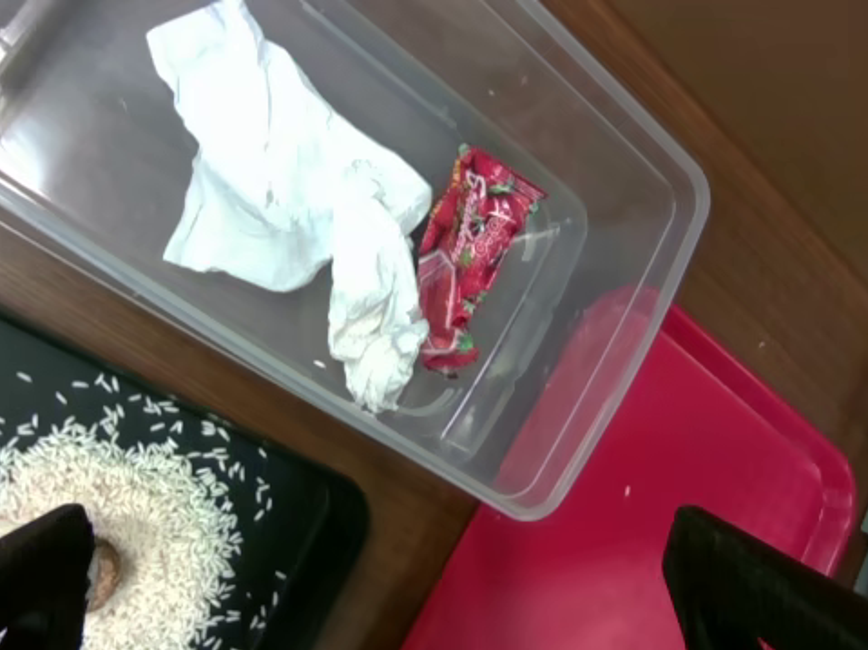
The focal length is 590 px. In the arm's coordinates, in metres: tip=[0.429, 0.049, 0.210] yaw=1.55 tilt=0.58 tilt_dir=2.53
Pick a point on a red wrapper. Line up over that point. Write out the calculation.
Red wrapper: pixel (472, 254)
Going straight down, the gripper lands at: (234, 399)
Error right in the picture ≈ 0.123 m
Error up in the picture ≈ 0.080 m
Picture right, in the arm's axes = (cos(yaw), sin(yaw)) = (cos(1.55), sin(1.55)) = (0.021, 1.000)
Picture up, in the arm's axes = (-sin(yaw), cos(yaw)) = (-1.000, 0.021)
Move = error right · picture right + error up · picture up = 0.123 · (0.021, 1.000) + 0.080 · (-1.000, 0.021) = (-0.077, 0.125) m
Target = tip + move = (0.429, 0.049) + (-0.077, 0.125) = (0.352, 0.174) m
Length of the move = √((-0.077)² + 0.125²) = 0.147 m
Lined up before moving (within 0.02 m)? 0.147 ≥ 0.02, so no
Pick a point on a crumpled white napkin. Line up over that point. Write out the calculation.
Crumpled white napkin: pixel (285, 181)
Going straight down, the gripper lands at: (234, 399)
Error right in the picture ≈ 0.019 m
Error up in the picture ≈ 0.106 m
Picture right, in the arm's axes = (cos(yaw), sin(yaw)) = (cos(1.55), sin(1.55)) = (0.021, 1.000)
Picture up, in the arm's axes = (-sin(yaw), cos(yaw)) = (-1.000, 0.021)
Move = error right · picture right + error up · picture up = 0.019 · (0.021, 1.000) + 0.106 · (-1.000, 0.021) = (-0.106, 0.021) m
Target = tip + move = (0.429, 0.049) + (-0.106, 0.021) = (0.323, 0.070) m
Length of the move = √((-0.106)² + 0.021²) = 0.108 m
Lined up before moving (within 0.02 m)? 0.108 ≥ 0.02, so no
